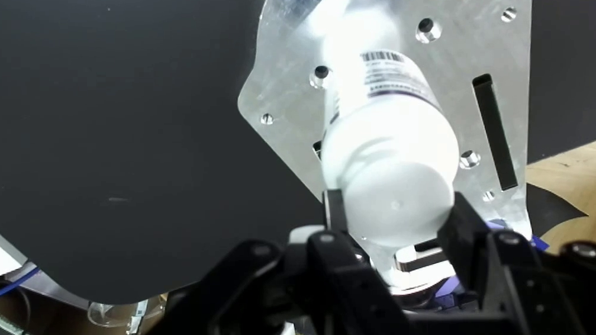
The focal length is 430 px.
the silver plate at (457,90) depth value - 27.7 cm
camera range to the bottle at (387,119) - 15.9 cm
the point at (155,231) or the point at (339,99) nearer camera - the point at (339,99)
